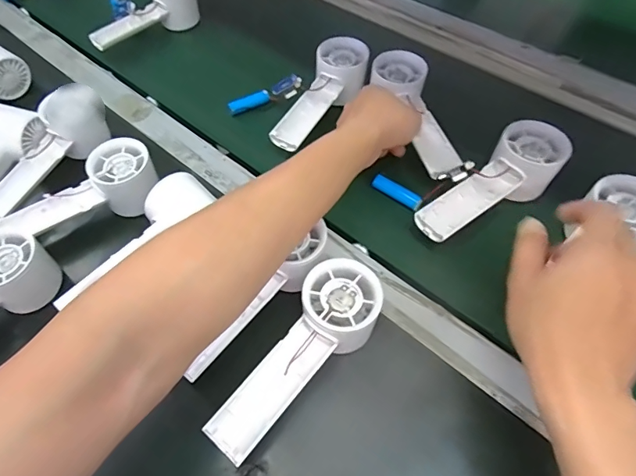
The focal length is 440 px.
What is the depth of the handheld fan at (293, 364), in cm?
32.2
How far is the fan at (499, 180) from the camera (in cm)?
41.0
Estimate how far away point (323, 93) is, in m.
0.464
